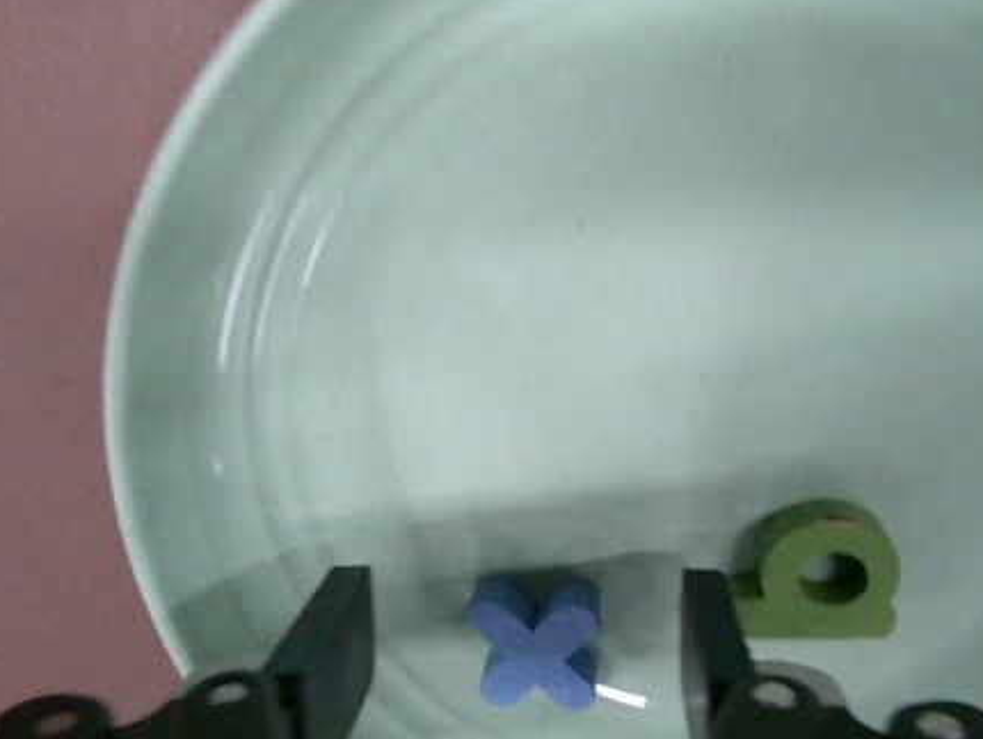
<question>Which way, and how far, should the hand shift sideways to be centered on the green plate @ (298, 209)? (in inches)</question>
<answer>Estimate: 1.4 in to the left.</answer>
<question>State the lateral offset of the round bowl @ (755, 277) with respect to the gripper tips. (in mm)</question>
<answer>Roughly 40 mm to the right.</answer>
